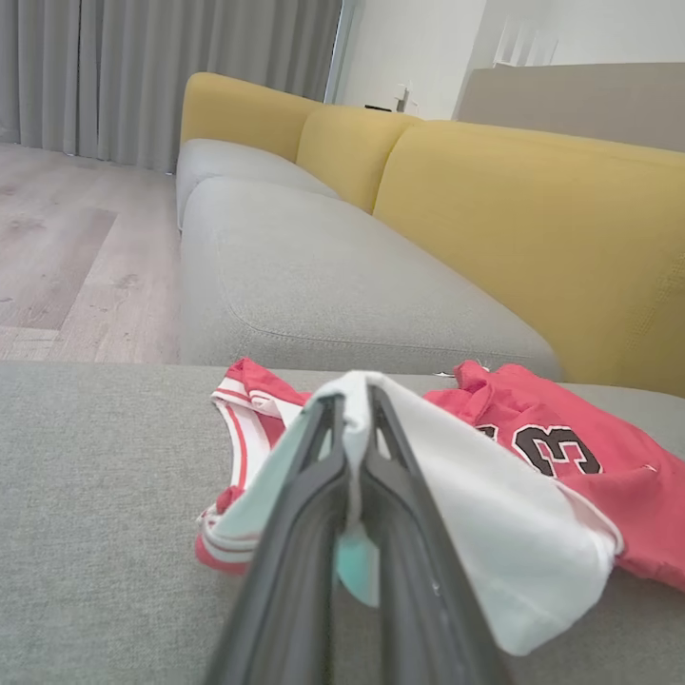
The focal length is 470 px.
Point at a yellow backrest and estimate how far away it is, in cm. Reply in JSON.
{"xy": [632, 244], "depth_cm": 71.4}
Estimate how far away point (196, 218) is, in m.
1.090
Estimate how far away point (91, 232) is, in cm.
170.2
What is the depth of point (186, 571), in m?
0.198
